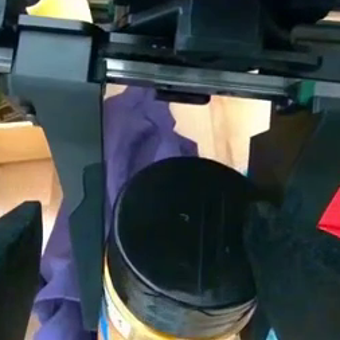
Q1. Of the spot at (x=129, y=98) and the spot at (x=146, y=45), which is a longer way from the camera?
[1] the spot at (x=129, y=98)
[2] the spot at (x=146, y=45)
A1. 1

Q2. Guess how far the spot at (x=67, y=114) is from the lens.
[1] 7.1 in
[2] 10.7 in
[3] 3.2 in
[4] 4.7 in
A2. 4

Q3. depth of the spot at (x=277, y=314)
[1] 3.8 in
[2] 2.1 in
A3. 1

